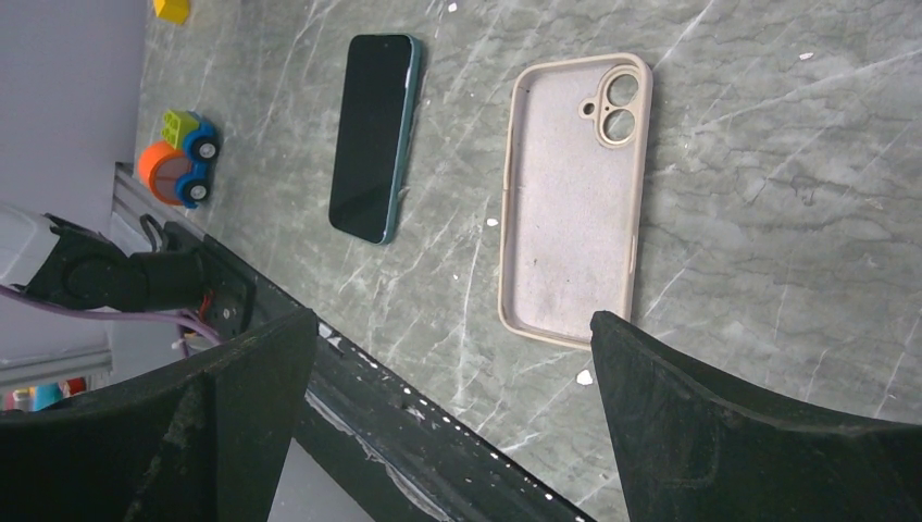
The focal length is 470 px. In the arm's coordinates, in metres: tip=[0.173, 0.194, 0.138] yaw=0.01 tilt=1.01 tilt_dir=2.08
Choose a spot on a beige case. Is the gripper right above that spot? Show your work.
Beige case: at (574, 165)
Spot straight below the gripper: (607, 288)
Gap right in the image ≈ -0.017 m
Gap up in the image ≈ 0.066 m
Image right, in the arm's axes = (cos(yaw), sin(yaw)) = (cos(0.01), sin(0.01)) = (1.000, 0.010)
Image up, in the arm's axes = (-sin(yaw), cos(yaw)) = (-0.010, 1.000)
Move = gap right * image right + gap up * image up = -0.017 * (1.000, 0.010) + 0.066 * (-0.010, 1.000) = (-0.018, 0.066) m
Goal = tip + move = (0.173, 0.194) + (-0.018, 0.066) = (0.155, 0.260) m
Distance to move = sqrt((-0.018)^2 + 0.066^2) = 0.068 m
Lined up (within 0.02 m)? 0.068 >= 0.02, so no
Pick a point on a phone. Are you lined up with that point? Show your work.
Phone: at (382, 62)
Spot straight below the gripper: (607, 288)
Gap right in the image ≈ -0.158 m
Gap up in the image ≈ 0.151 m
Image right, in the arm's axes = (cos(yaw), sin(yaw)) = (cos(0.01), sin(0.01)) = (1.000, 0.010)
Image up, in the arm's axes = (-sin(yaw), cos(yaw)) = (-0.010, 1.000)
Move = gap right * image right + gap up * image up = -0.158 * (1.000, 0.010) + 0.151 * (-0.010, 1.000) = (-0.160, 0.149) m
Goal = tip + move = (0.173, 0.194) + (-0.160, 0.149) = (0.013, 0.343) m
Distance to move = sqrt((-0.160)^2 + 0.149^2) = 0.219 m
Lined up (within 0.02 m)? 0.219 >= 0.02, so no
